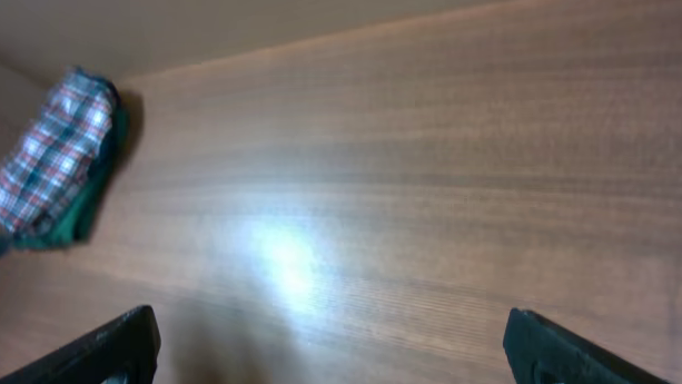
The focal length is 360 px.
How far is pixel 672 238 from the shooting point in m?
0.263

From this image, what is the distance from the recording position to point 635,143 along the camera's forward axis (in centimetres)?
29.6

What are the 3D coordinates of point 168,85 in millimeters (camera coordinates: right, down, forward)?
(-309, -192, 643)

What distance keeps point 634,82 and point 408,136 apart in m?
0.203

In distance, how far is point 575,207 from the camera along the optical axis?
0.974 ft

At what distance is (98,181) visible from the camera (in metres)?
0.592

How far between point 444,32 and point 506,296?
303mm

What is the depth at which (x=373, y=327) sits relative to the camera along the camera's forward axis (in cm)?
32.9

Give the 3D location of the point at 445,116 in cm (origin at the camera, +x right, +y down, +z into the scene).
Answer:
(11.1, -8.0, 38.2)

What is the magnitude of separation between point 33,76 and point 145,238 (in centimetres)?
60.1

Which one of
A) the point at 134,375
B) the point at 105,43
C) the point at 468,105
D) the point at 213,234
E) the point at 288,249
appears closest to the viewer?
the point at 134,375

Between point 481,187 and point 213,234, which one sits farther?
point 213,234

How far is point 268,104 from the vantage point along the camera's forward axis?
50.8cm

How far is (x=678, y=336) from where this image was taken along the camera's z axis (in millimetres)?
242

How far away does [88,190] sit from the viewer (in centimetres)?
57.9

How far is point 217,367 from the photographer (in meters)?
0.381

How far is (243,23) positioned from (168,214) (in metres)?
0.295

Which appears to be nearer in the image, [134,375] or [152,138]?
[134,375]

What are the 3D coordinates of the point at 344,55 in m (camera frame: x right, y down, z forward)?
(0.004, -0.182, 0.481)

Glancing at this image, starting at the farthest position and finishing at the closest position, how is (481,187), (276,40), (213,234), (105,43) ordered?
(105,43)
(276,40)
(213,234)
(481,187)

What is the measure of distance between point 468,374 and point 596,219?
161 millimetres

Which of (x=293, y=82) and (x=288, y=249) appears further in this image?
(x=293, y=82)

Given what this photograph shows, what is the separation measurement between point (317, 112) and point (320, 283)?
216mm
